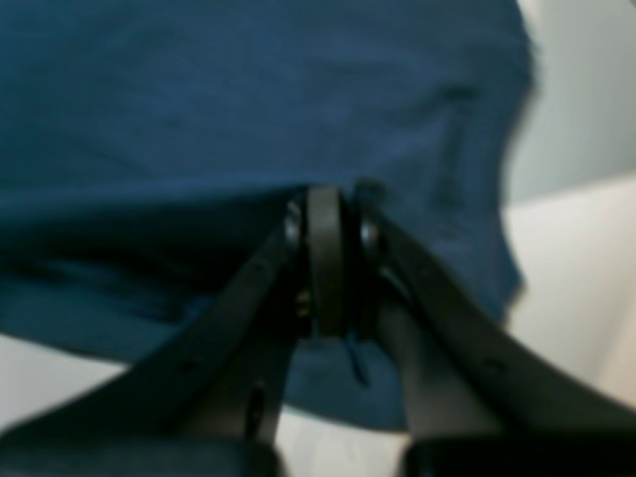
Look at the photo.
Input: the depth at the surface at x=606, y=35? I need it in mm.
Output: 246 millimeters
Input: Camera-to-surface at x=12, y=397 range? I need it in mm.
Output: 176 millimeters
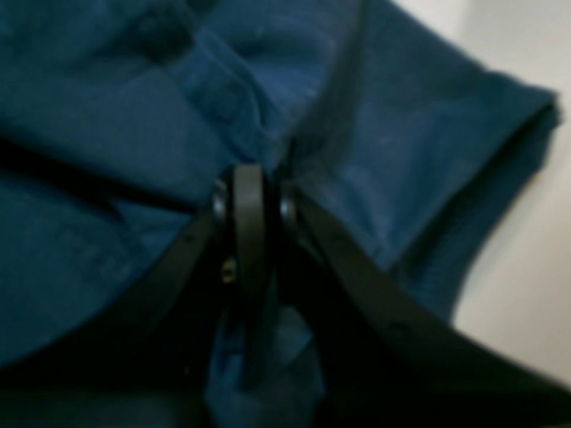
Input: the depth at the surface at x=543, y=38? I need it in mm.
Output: 177 millimeters
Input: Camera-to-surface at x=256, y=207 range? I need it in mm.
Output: 98 millimeters
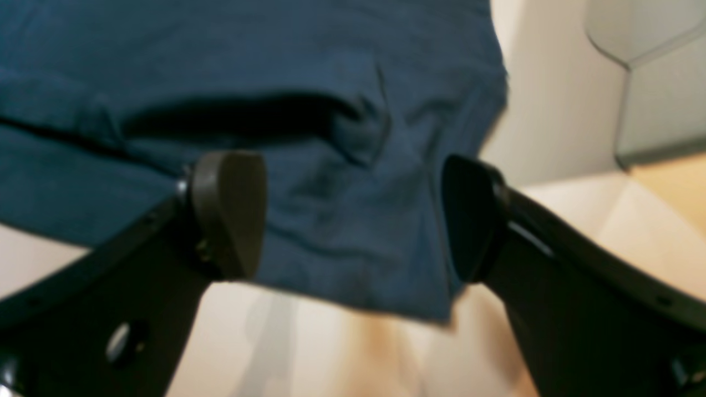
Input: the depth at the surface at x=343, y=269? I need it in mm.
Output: 201 millimeters
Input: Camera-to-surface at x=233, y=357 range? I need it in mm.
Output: 181 millimeters
